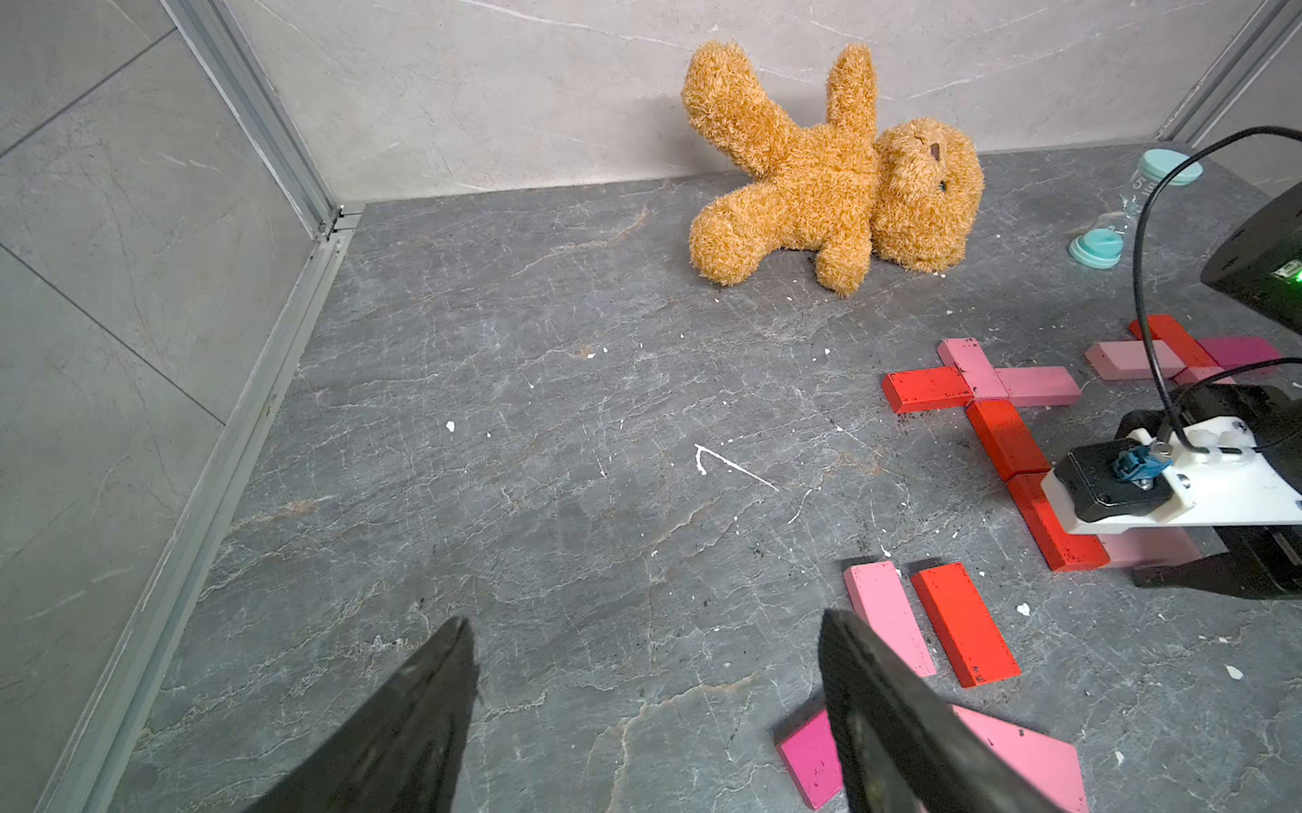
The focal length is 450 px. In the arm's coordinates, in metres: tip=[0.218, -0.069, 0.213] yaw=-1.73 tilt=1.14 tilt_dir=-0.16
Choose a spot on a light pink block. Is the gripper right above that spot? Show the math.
Light pink block: at (960, 351)
Going straight down, the gripper lands at: (655, 727)
Error right in the image ≈ 0.264 m
Error up in the image ≈ 0.246 m
Image right, in the arm's axes = (cos(yaw), sin(yaw)) = (cos(-1.73), sin(-1.73)) = (-0.159, -0.987)
Image up, in the arm's axes = (-sin(yaw), cos(yaw)) = (0.987, -0.159)
Move = error right × image right + error up × image up = 0.264 × (-0.159, -0.987) + 0.246 × (0.987, -0.159) = (0.201, -0.300) m
Target = tip + move = (0.218, -0.069) + (0.201, -0.300) = (0.419, -0.369) m
Distance to move = √(0.201² + (-0.300)²) = 0.361 m
Lined up (within 0.02 m)? 0.361 ≥ 0.02, so no
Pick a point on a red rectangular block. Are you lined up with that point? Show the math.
Red rectangular block: at (983, 662)
Going straight down, the gripper lands at: (655, 727)
Error right in the image ≈ 0.187 m
Error up in the image ≈ 0.027 m
Image right, in the arm's axes = (cos(yaw), sin(yaw)) = (cos(-1.73), sin(-1.73)) = (-0.159, -0.987)
Image up, in the arm's axes = (-sin(yaw), cos(yaw)) = (0.987, -0.159)
Move = error right × image right + error up × image up = 0.187 × (-0.159, -0.987) + 0.027 × (0.987, -0.159) = (-0.003, -0.189) m
Target = tip + move = (0.218, -0.069) + (-0.003, -0.189) = (0.215, -0.258) m
Distance to move = √((-0.003)² + (-0.189)²) = 0.189 m
Lined up (within 0.02 m)? 0.189 ≥ 0.02, so no
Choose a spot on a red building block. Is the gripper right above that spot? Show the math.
Red building block: at (933, 387)
Going straight down, the gripper lands at: (655, 727)
Error right in the image ≈ 0.228 m
Error up in the image ≈ 0.210 m
Image right, in the arm's axes = (cos(yaw), sin(yaw)) = (cos(-1.73), sin(-1.73)) = (-0.159, -0.987)
Image up, in the arm's axes = (-sin(yaw), cos(yaw)) = (0.987, -0.159)
Move = error right × image right + error up × image up = 0.228 × (-0.159, -0.987) + 0.210 × (0.987, -0.159) = (0.171, -0.258) m
Target = tip + move = (0.218, -0.069) + (0.171, -0.258) = (0.389, -0.327) m
Distance to move = √(0.171² + (-0.258)²) = 0.310 m
Lined up (within 0.02 m)? 0.310 ≥ 0.02, so no
